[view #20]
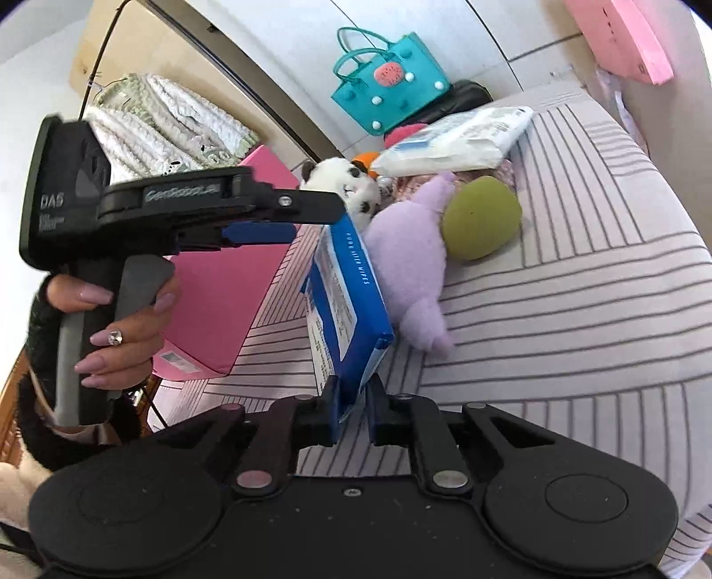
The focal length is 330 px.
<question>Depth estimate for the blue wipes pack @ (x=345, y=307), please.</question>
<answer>14.1 cm</answer>
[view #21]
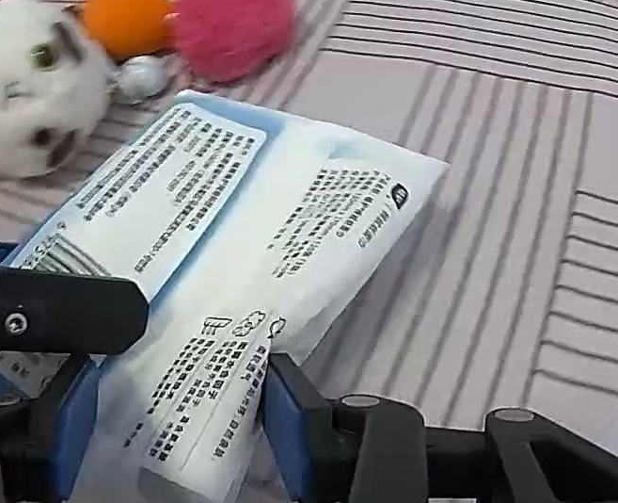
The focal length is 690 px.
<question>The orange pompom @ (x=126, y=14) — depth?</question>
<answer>31.3 cm</answer>
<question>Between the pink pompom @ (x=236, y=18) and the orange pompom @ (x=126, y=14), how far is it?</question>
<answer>5.9 cm</answer>
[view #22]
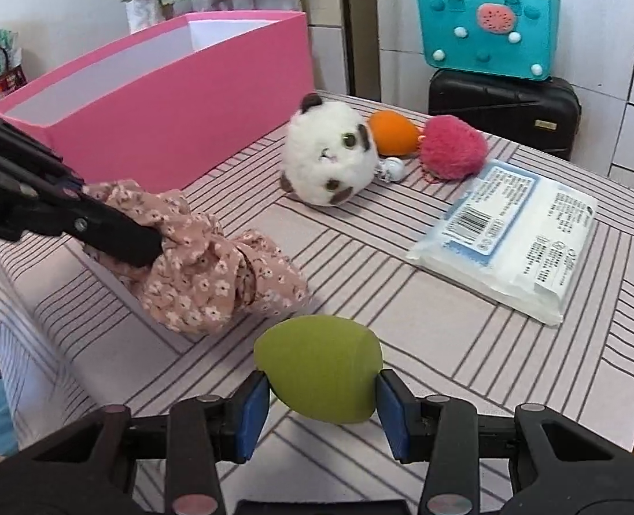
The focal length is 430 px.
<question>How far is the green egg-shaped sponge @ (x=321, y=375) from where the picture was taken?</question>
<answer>13.8 cm</answer>
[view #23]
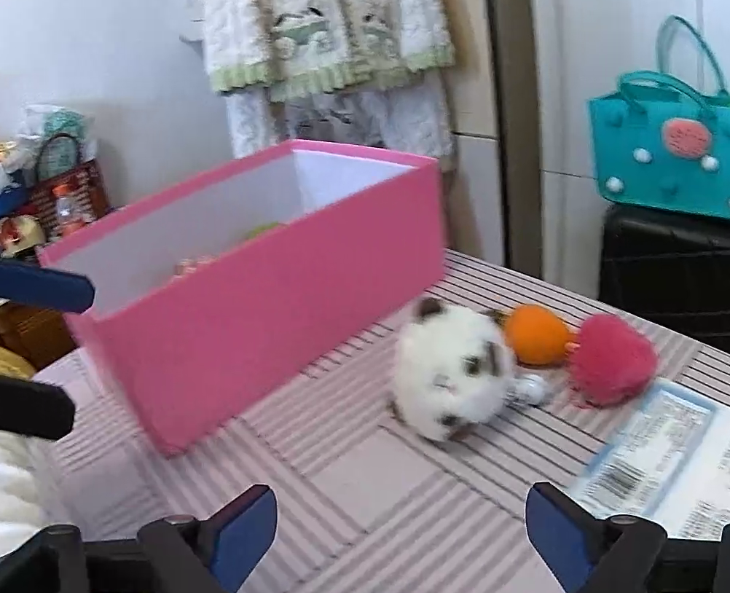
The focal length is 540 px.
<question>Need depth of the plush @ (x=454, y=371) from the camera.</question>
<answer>27.9 cm</answer>
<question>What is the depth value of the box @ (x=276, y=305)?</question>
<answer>35.8 cm</answer>
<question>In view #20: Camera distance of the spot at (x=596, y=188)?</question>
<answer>14.8 cm</answer>
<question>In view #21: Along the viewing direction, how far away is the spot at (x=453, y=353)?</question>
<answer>21.2 cm</answer>
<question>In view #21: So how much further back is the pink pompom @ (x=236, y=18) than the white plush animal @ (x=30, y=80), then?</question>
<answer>5.2 cm</answer>
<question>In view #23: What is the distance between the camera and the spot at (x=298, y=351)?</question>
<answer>38.4 cm</answer>
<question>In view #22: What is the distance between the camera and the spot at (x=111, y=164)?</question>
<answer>29.2 cm</answer>
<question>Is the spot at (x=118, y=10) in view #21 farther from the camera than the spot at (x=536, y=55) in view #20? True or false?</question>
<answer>False</answer>
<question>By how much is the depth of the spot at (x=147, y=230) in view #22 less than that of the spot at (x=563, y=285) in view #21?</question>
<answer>5.1 cm</answer>
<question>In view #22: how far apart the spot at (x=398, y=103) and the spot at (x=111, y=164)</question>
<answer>107.5 cm</answer>
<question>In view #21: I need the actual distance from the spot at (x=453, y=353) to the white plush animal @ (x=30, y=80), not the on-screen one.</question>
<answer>17.9 cm</answer>
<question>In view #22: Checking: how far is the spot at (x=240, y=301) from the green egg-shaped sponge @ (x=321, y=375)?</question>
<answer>6.7 cm</answer>
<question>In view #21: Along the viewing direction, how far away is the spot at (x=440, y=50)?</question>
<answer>30.9 cm</answer>
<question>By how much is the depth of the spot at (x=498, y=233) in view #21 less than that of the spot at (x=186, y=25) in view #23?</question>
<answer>121.5 cm</answer>
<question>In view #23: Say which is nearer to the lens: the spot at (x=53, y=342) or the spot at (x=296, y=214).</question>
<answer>The spot at (x=296, y=214)</answer>
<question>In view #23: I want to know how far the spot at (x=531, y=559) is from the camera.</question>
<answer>23.0 cm</answer>
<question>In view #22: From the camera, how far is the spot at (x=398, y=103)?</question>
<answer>121.5 cm</answer>
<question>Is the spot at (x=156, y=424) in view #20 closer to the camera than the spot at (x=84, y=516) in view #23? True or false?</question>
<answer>False</answer>
